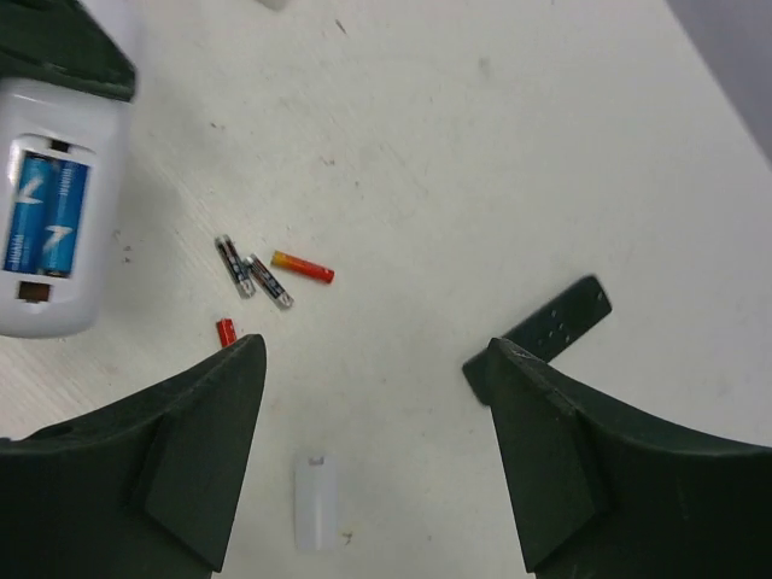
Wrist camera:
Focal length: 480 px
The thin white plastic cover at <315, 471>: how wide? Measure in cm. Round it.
around 3 cm
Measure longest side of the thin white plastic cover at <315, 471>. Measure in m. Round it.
around 0.06 m
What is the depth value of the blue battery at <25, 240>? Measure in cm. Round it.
around 17 cm
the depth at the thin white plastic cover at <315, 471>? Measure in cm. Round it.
around 32 cm
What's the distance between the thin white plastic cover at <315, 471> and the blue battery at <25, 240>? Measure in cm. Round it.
around 22 cm
